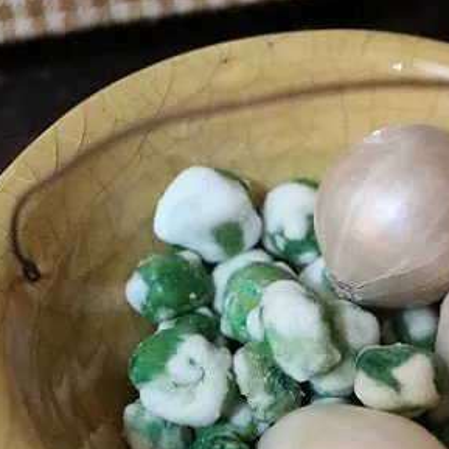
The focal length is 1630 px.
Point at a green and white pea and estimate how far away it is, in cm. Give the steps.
Position in the image: (182, 376)
Edges: (135, 350), (230, 403)
Apparent size = √((230 - 135)² + (403 - 350)²) = 109 px
True size ≈ 1.3 cm
Depth = focal length × true size / apparent size = 1630 × 1.3 / 109 = 19.4 cm
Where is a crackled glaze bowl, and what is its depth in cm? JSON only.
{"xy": [90, 336], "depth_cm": 21.1}
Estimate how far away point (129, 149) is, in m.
0.22
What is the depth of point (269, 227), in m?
0.22
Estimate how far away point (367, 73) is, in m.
0.22
